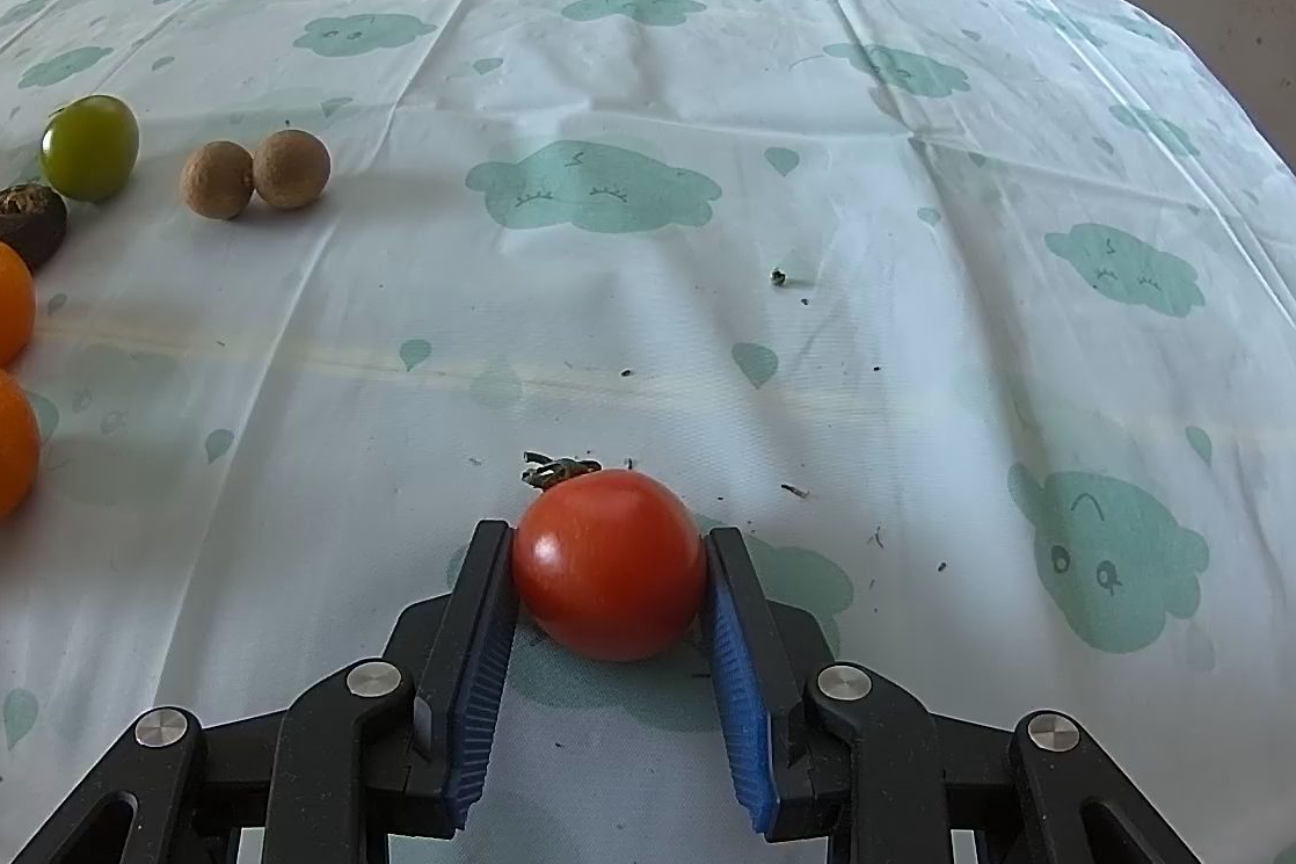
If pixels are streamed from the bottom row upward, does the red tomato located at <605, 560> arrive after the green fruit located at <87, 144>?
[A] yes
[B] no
[B] no
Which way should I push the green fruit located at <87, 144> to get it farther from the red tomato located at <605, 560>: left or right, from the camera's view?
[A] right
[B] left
[B] left
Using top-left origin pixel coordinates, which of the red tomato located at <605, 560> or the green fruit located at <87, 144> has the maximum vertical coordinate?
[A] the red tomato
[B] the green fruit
[A] the red tomato
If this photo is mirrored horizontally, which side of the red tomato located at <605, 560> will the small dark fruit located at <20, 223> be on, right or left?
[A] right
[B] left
[A] right
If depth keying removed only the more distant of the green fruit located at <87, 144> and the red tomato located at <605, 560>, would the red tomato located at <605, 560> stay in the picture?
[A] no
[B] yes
[B] yes
